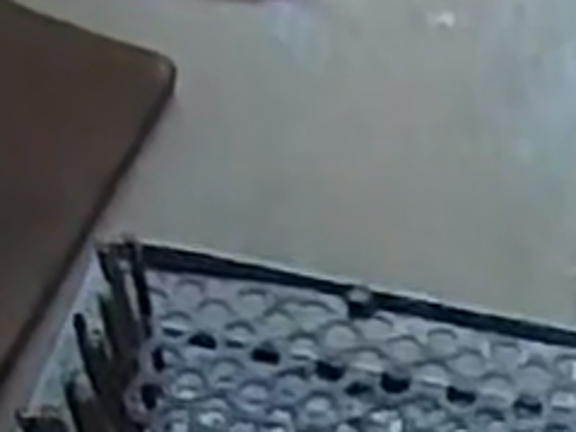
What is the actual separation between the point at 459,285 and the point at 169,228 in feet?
0.329

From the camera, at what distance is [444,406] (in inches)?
17.44

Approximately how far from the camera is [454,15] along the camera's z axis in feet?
2.142

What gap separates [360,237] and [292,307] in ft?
0.425

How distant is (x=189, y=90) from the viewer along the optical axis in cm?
62.2

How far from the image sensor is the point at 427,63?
25.13 inches

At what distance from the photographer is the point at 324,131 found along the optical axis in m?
0.617

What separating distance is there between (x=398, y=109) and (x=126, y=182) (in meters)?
0.104

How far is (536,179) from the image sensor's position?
1.956ft

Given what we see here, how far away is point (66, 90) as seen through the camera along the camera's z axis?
24.08 inches

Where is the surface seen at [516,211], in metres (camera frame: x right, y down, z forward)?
(0.079, -0.002, 0.588)

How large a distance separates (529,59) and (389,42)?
0.174ft

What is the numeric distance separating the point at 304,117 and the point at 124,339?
0.618 feet

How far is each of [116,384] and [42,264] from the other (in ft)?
0.434

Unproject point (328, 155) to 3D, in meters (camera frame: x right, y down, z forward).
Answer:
(0.015, -0.021, 0.609)

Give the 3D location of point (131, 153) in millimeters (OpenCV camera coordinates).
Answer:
(-54, -22, 602)

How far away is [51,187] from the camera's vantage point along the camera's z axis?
1.927ft

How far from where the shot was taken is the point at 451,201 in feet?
1.952
